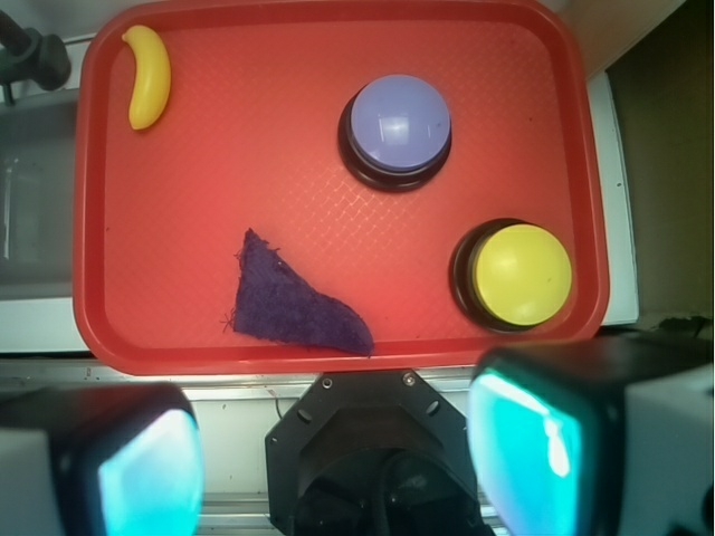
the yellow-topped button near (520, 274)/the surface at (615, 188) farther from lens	the surface at (615, 188)
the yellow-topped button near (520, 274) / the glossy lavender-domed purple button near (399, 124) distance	5 inches
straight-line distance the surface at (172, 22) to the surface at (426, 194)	10 inches
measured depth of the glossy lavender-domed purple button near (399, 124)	10 inches
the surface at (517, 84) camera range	12 inches
